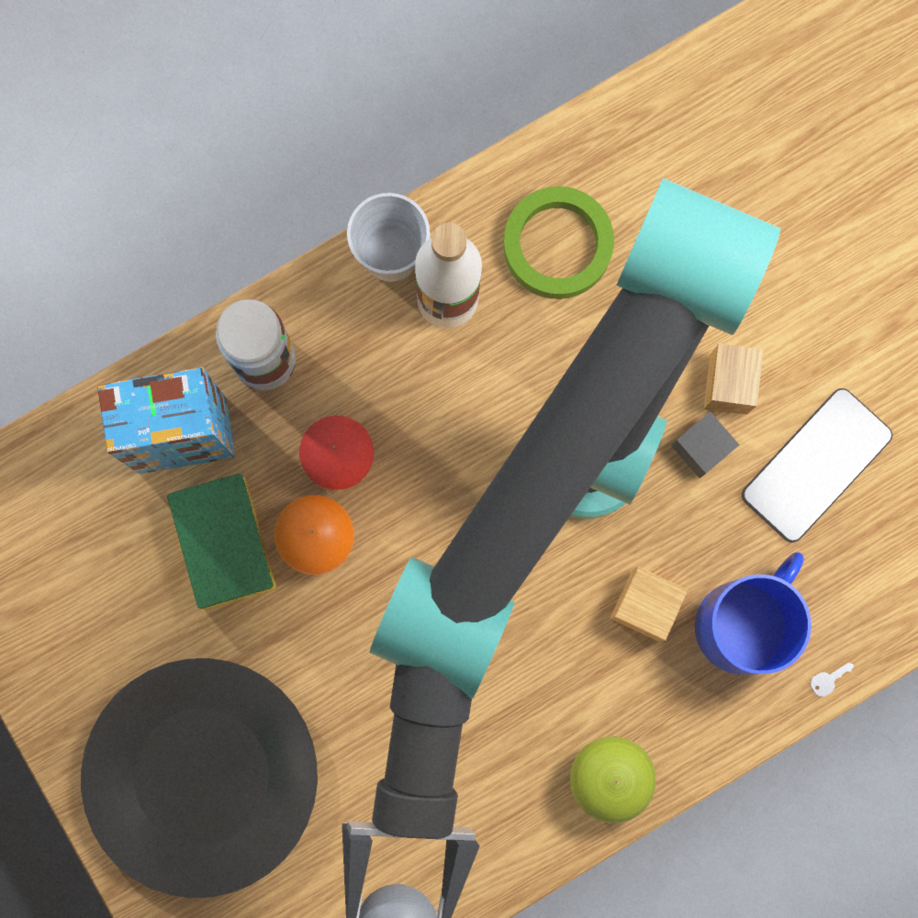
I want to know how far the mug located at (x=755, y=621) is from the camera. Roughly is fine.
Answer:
about 1.7 m
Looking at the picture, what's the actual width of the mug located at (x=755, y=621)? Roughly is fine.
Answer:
about 0.1 m
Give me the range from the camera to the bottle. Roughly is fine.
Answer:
about 1.5 m
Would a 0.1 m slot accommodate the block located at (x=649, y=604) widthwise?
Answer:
yes
